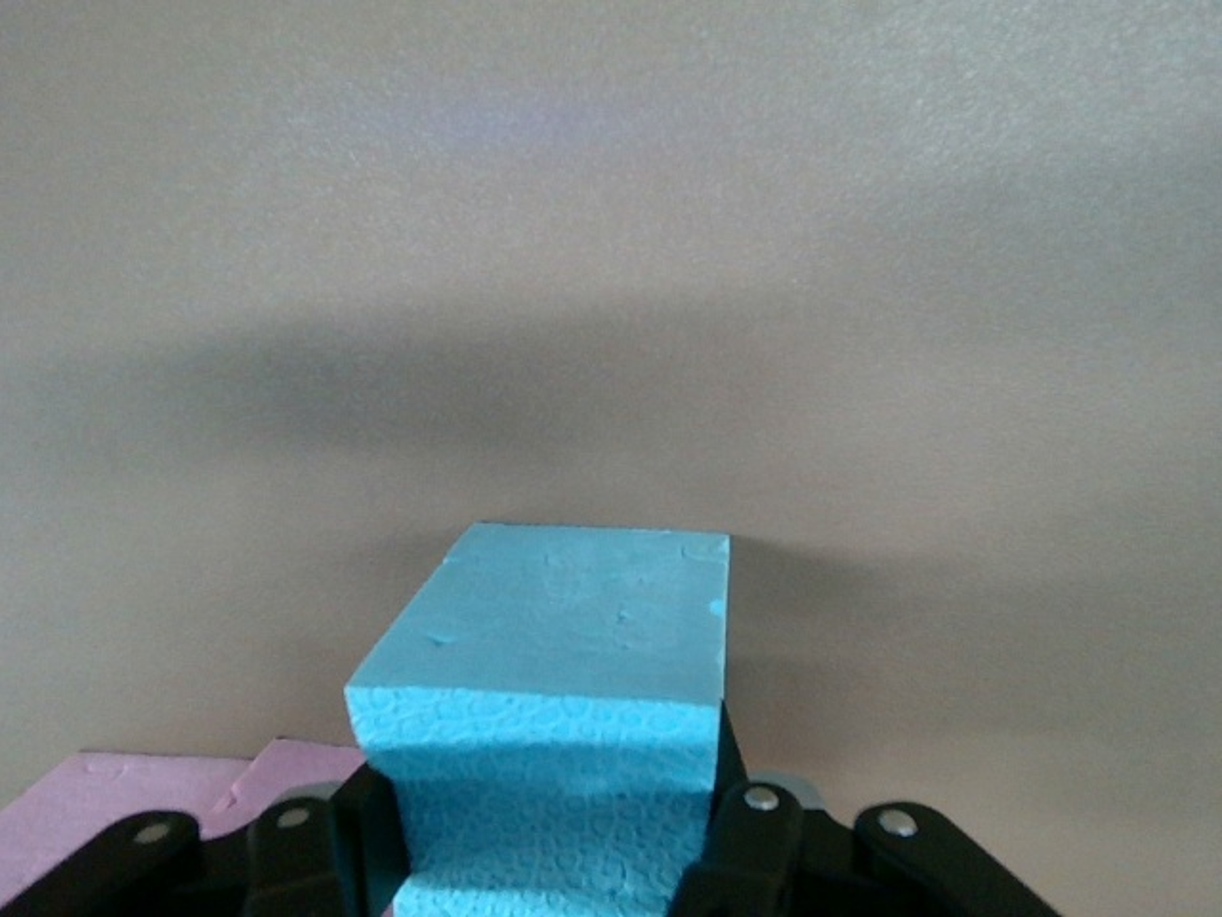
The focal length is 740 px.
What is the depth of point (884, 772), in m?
0.177
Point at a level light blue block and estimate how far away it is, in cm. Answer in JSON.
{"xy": [537, 705], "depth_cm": 11.0}
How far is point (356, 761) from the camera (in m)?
0.194
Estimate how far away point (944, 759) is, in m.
0.173
